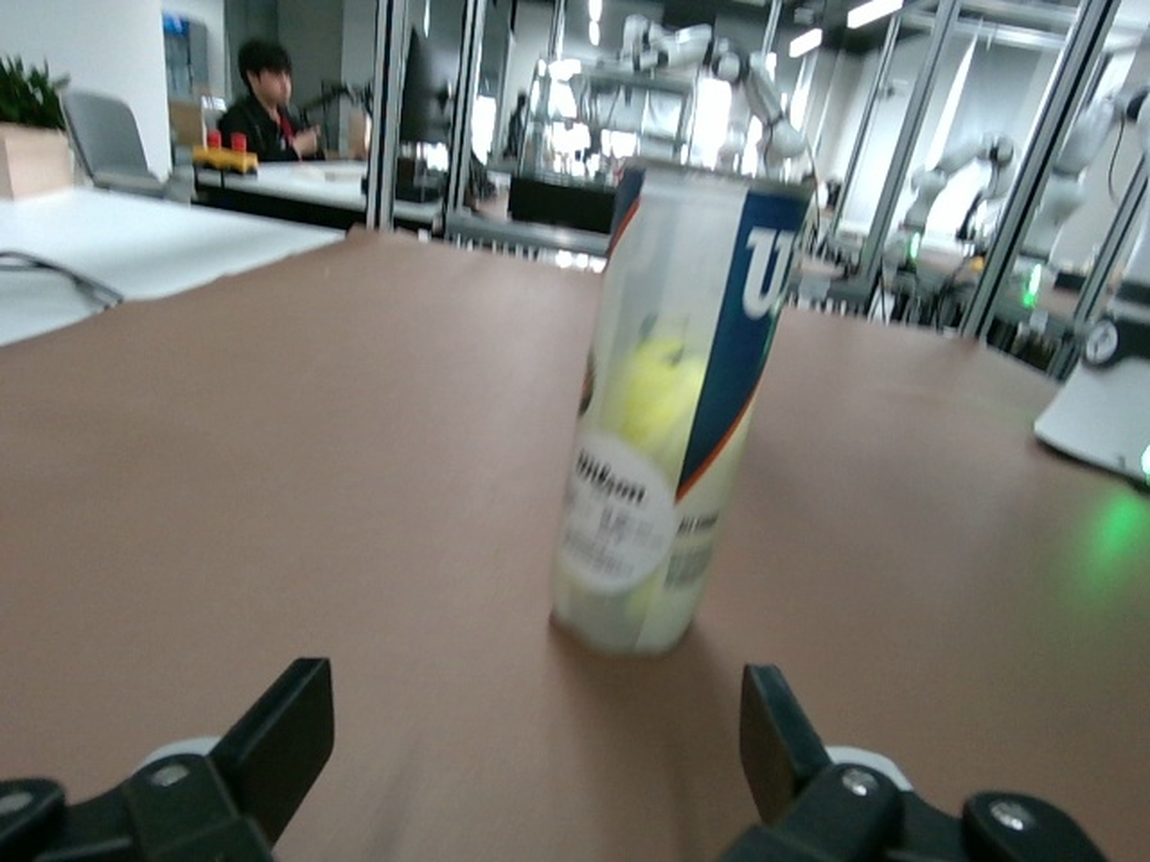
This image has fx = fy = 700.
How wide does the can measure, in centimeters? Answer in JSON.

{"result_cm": 6.7}

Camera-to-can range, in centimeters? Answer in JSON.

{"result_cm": 24.6}

